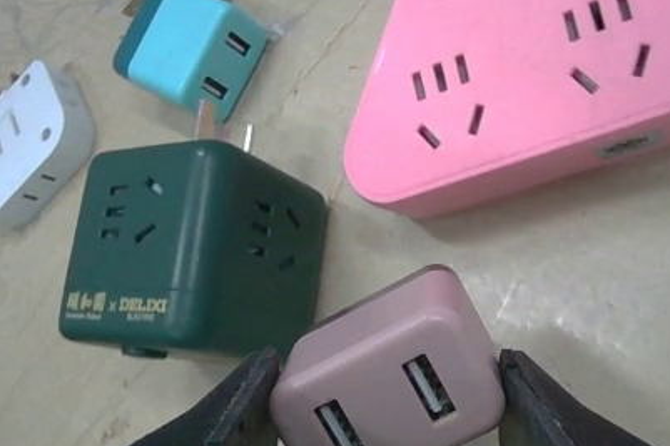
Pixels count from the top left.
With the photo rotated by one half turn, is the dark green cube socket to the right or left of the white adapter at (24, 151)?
left
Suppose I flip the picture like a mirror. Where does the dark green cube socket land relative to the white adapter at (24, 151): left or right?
left
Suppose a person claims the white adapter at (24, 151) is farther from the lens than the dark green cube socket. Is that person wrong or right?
right
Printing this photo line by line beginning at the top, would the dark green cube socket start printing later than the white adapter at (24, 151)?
yes
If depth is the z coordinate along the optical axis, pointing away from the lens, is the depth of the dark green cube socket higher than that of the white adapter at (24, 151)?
no
